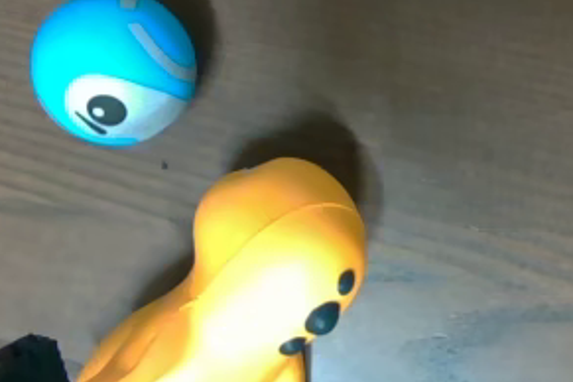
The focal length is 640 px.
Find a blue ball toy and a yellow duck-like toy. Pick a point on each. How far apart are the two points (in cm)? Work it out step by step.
Blue ball toy: pixel (113, 50), depth ≈ 21.8 cm
Yellow duck-like toy: pixel (201, 355), depth ≈ 20.9 cm
Difference across the image ≈ 10.6 cm
Depth difference = 21.8 - 20.9 = 0.9 cm
Distance = √(difference across the image² + depth difference²) = √(10.6² + 0.9²) = 10.6 cm
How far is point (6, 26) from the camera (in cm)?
27.6
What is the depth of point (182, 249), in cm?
27.5
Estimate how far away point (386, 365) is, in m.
0.274
